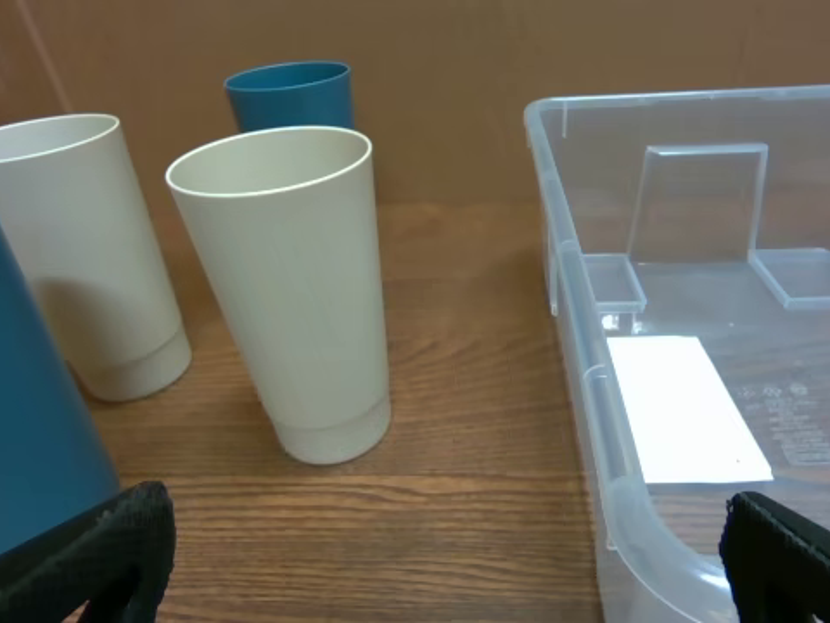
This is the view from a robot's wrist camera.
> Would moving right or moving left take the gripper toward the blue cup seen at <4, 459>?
left
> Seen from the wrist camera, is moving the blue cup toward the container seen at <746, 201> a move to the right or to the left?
right
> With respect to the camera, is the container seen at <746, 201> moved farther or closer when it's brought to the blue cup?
closer
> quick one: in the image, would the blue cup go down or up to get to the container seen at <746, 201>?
up
